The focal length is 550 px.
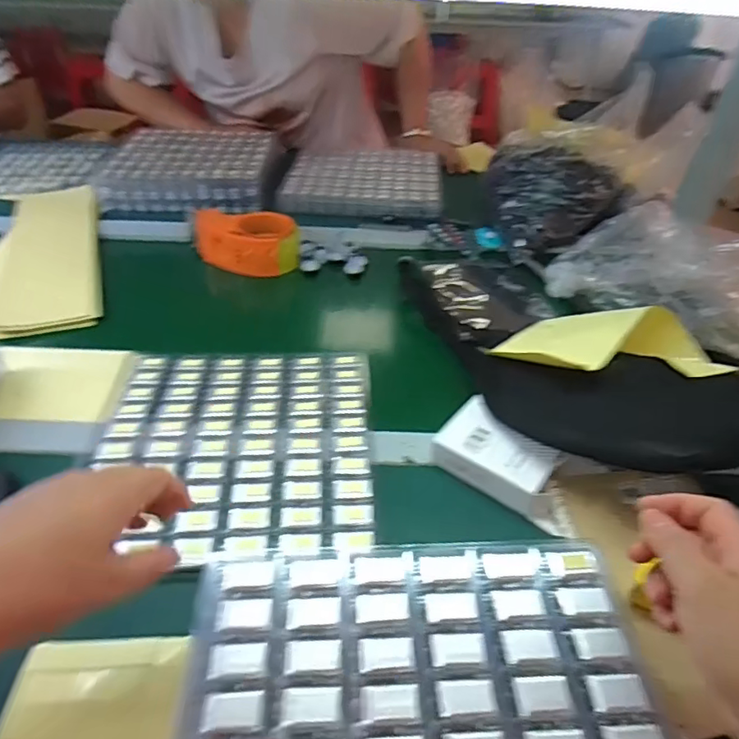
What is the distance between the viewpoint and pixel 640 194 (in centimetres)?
85.7

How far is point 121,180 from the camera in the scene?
87.1 cm

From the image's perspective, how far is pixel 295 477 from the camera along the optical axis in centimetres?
48.7

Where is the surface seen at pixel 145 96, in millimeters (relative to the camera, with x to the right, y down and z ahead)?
(-446, -544, 1102)

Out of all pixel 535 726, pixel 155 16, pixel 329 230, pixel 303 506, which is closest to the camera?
pixel 535 726

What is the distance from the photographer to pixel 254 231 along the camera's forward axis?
30.05 inches

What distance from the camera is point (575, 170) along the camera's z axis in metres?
0.792

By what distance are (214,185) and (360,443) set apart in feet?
1.839

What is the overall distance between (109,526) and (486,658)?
0.731ft

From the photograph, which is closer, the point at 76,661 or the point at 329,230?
the point at 76,661

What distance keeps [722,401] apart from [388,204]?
0.580 meters

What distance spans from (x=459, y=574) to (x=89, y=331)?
0.527 m

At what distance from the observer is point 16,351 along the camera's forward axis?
59.6 cm

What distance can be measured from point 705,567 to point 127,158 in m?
0.990

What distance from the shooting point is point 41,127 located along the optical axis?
6.981 ft

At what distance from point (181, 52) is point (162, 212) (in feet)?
1.302

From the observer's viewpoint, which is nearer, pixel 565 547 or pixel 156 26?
pixel 565 547

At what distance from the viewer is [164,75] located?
1.095 m

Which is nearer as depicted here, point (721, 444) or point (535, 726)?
point (535, 726)

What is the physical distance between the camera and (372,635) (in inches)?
13.16

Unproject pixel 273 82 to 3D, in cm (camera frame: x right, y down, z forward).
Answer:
(-17.2, -51.1, 98.5)

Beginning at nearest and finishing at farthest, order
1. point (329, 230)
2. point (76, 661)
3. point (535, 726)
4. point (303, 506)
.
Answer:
point (535, 726) → point (76, 661) → point (303, 506) → point (329, 230)

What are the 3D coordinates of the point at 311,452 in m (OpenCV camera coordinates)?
(-0.053, 0.076, 0.507)
